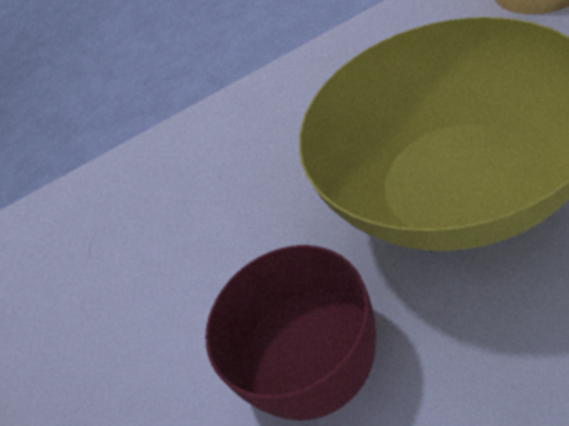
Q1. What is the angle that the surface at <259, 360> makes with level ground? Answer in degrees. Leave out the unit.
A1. 0

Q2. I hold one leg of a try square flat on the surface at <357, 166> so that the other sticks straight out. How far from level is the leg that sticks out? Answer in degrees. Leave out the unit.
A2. 45

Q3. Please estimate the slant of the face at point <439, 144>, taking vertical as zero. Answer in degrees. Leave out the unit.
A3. 90

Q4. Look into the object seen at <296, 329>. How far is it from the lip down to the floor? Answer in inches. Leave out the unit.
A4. 1

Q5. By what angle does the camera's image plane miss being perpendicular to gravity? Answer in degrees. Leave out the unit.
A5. 45

